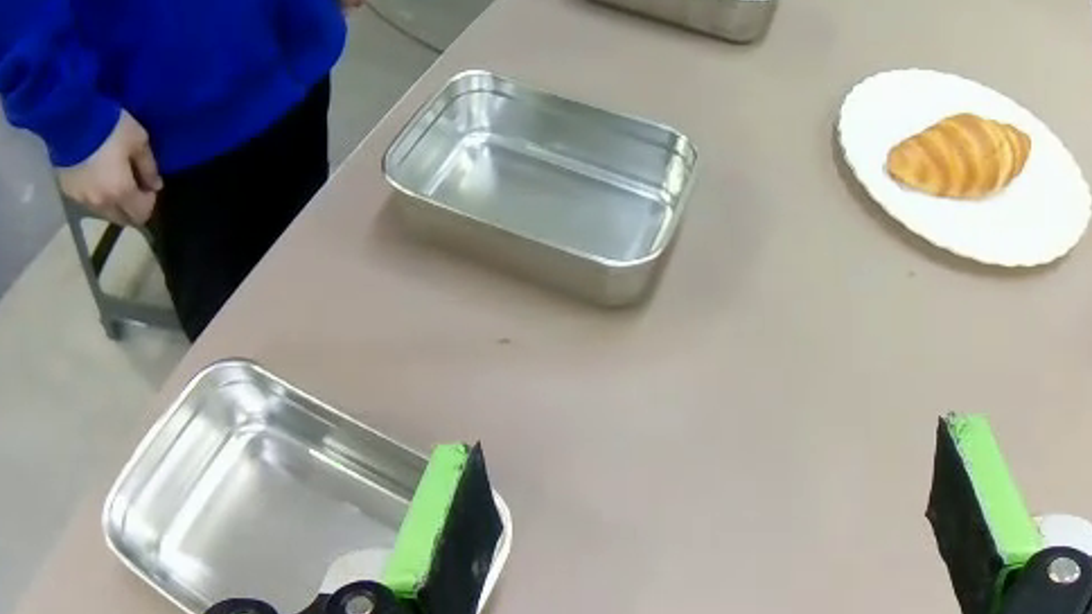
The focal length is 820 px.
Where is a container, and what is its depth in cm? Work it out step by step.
Position in the image: (553, 190)
Edge pixels: (398, 137), (676, 230)
Apparent size = √((676 - 398)² + (230 - 137)²) = 293 px
Actual size ≈ 19.2 cm
Depth = focal length · actual size / apparent size = 820 · 19.2 / 293 = 53.7 cm
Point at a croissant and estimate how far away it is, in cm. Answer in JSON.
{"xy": [966, 156], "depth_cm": 59.9}
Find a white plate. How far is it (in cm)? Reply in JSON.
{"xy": [1032, 224], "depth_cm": 59.6}
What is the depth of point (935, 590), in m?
0.40
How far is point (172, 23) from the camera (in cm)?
59.6
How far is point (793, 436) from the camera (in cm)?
45.7
